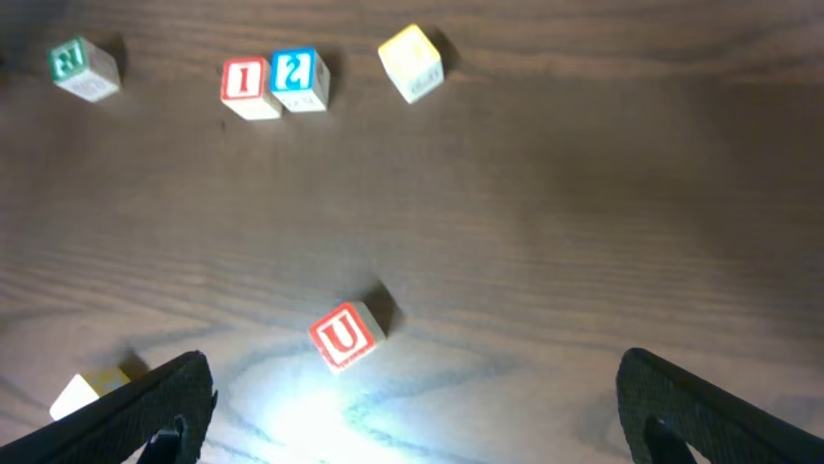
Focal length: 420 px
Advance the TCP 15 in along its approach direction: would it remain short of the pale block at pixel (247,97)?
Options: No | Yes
No

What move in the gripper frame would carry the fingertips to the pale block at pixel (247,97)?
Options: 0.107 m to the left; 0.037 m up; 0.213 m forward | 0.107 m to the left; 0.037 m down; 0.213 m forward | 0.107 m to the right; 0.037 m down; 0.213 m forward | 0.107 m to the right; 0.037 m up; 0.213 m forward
0.107 m to the left; 0.037 m up; 0.213 m forward

